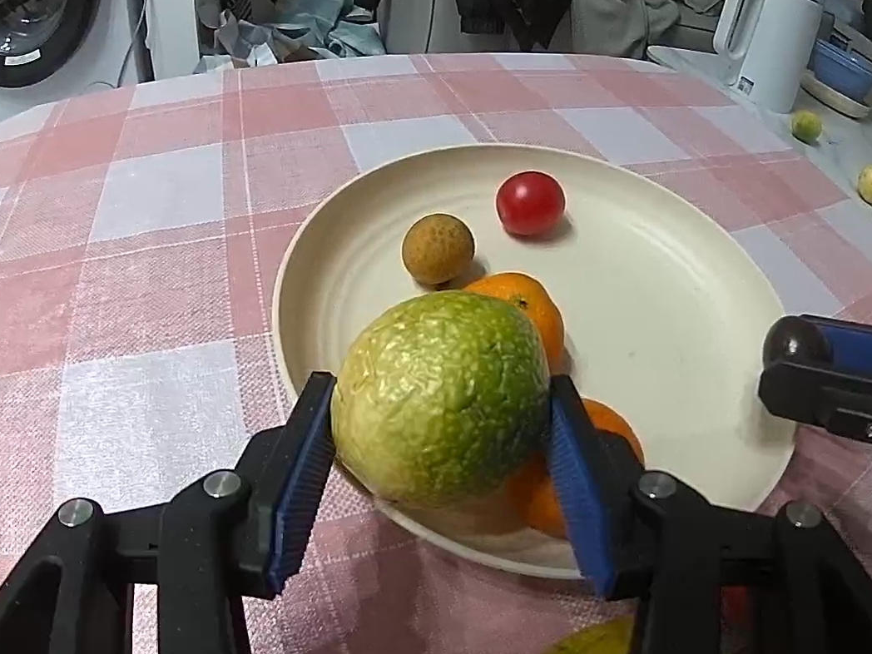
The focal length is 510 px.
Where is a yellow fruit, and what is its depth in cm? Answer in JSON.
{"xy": [437, 244], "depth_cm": 18.7}
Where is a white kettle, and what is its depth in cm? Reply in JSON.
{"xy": [770, 14], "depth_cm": 60.9}
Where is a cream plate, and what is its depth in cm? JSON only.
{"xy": [668, 311], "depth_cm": 20.2}
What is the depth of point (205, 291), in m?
0.19
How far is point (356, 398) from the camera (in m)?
0.10
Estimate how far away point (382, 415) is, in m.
0.09
